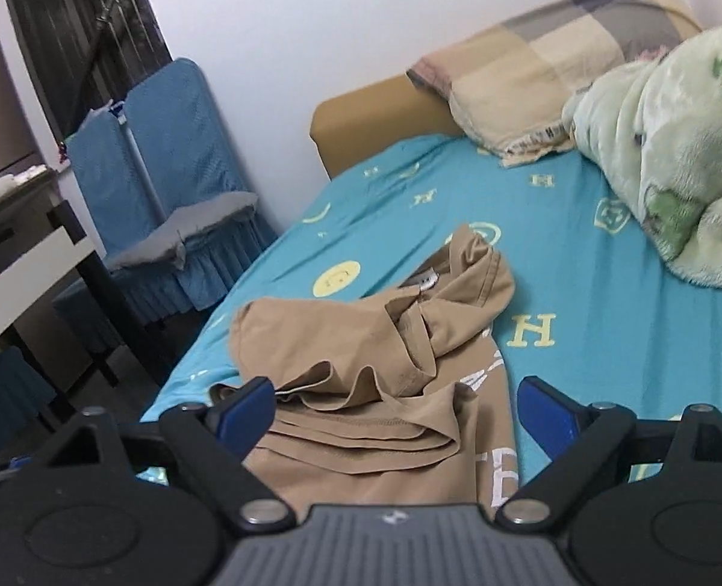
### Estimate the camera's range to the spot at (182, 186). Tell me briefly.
Relative to the camera, the spot at (182, 186) sits at a depth of 143.8 centimeters.

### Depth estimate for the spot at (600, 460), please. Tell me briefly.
The depth of the spot at (600, 460) is 6.6 centimeters.

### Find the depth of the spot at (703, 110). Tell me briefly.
Seen from the camera, the spot at (703, 110) lies at a depth of 27.2 centimeters.

